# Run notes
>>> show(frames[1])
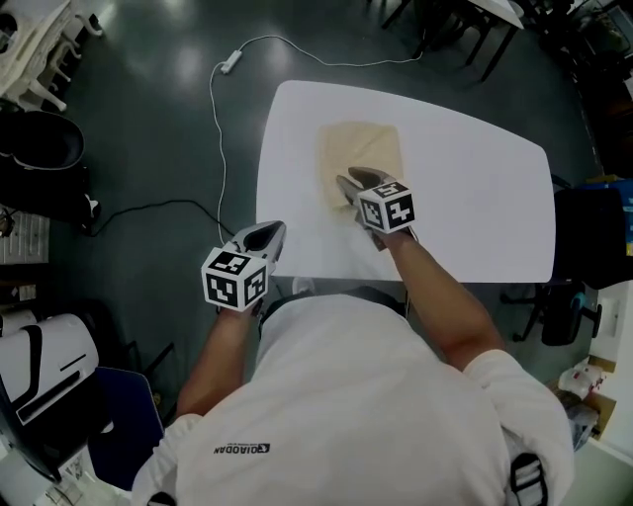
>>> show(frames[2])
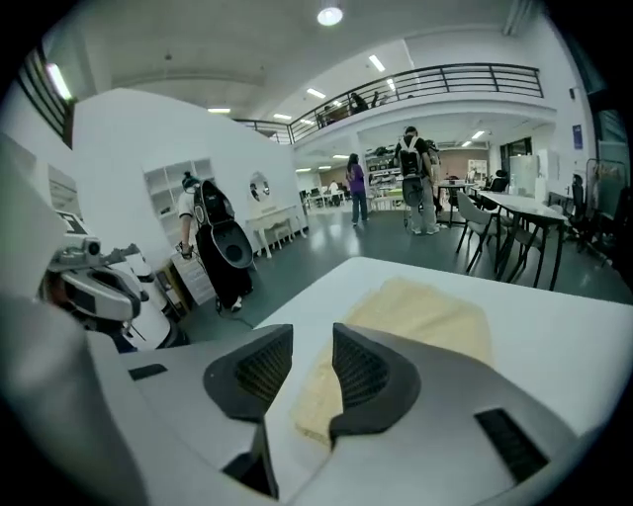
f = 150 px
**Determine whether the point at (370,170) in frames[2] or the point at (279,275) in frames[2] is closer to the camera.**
The point at (279,275) in frames[2].

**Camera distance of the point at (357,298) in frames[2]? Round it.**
0.3 metres.

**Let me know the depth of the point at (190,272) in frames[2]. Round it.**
1.6 metres.

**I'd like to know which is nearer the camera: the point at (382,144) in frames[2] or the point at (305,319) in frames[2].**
The point at (305,319) in frames[2].

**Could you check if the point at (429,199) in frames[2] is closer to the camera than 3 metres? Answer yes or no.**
Yes.

